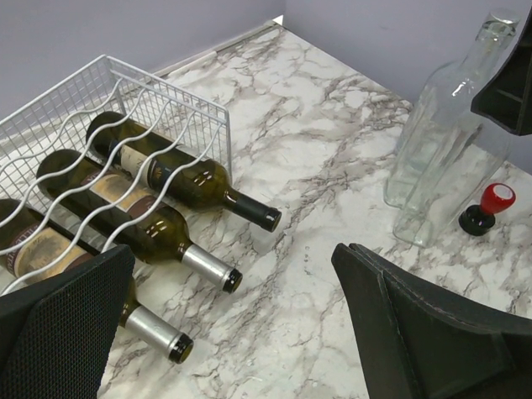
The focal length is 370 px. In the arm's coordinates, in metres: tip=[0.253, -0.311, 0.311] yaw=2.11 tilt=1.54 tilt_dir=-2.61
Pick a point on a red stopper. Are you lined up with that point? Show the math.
Red stopper: at (498, 195)
Going straight down, the gripper lands at: (234, 397)
Gap right in the picture ≈ 0.329 m
Gap up in the picture ≈ 0.211 m
Picture right, in the arm's axes = (cos(yaw), sin(yaw)) = (cos(2.11), sin(2.11)) = (-0.513, 0.858)
Picture up, in the arm's axes = (-sin(yaw), cos(yaw)) = (-0.858, -0.513)
Move = gap right · picture right + gap up · picture up = 0.329 · (-0.513, 0.858) + 0.211 · (-0.858, -0.513) = (-0.350, 0.174) m
Goal = tip + move = (0.253, -0.311) + (-0.350, 0.174) = (-0.097, -0.137) m
Length of the move = √((-0.350)² + 0.174²) = 0.391 m
Lined up (within 0.02 m)? 0.391 ≥ 0.02, so no
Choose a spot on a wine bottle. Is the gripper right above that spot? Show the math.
Wine bottle: at (49, 244)
Going straight down, the gripper lands at: (234, 397)
Gap right in the picture ≈ -0.201 m
Gap up in the picture ≈ 0.133 m
Picture right, in the arm's axes = (cos(yaw), sin(yaw)) = (cos(2.11), sin(2.11)) = (-0.513, 0.858)
Picture up, in the arm's axes = (-sin(yaw), cos(yaw)) = (-0.858, -0.513)
Move = gap right · picture right + gap up · picture up = -0.201 · (-0.513, 0.858) + 0.133 · (-0.858, -0.513) = (-0.011, -0.241) m
Goal = tip + move = (0.253, -0.311) + (-0.011, -0.241) = (0.242, -0.552) m
Length of the move = √((-0.011)² + (-0.241)²) = 0.241 m
Lined up (within 0.02 m)? 0.241 ≥ 0.02, so no
